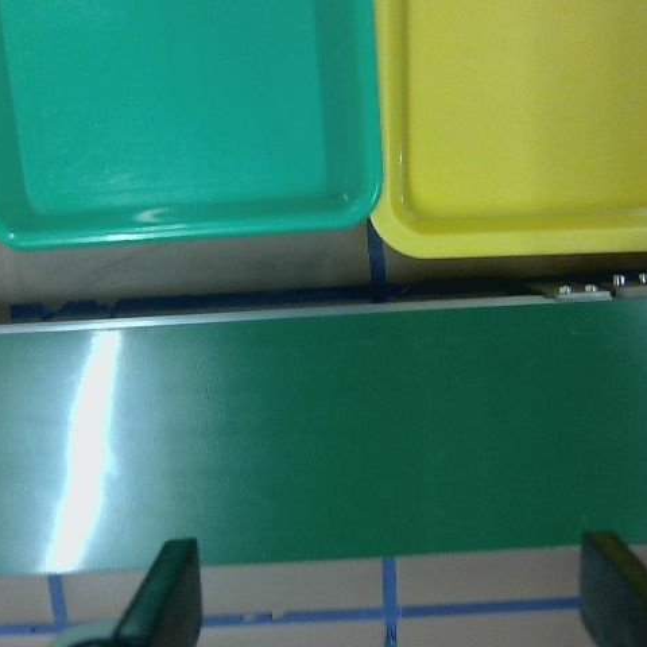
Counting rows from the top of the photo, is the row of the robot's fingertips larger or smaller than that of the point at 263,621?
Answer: Smaller.
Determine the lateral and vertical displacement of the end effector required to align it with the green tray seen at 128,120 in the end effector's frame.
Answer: Left by 14.4 centimeters; up by 15.8 centimeters.
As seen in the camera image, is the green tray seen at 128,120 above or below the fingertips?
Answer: Above.
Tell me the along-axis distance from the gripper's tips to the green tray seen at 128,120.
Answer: 25.0 centimeters.
